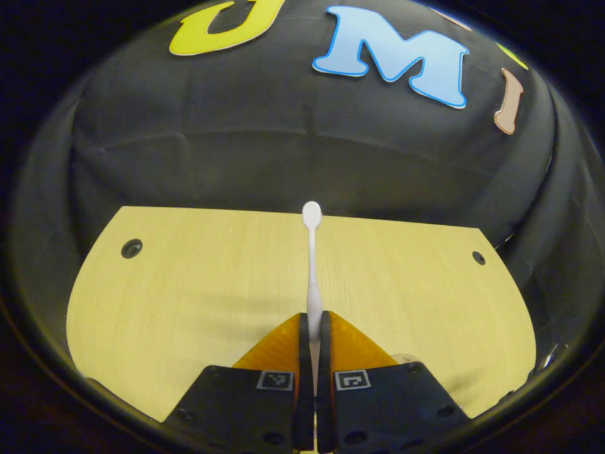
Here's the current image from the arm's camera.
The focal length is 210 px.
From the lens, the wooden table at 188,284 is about 282 mm away.
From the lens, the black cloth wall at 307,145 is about 414 mm away.
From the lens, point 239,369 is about 64 mm away.
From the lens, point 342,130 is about 383 mm away.
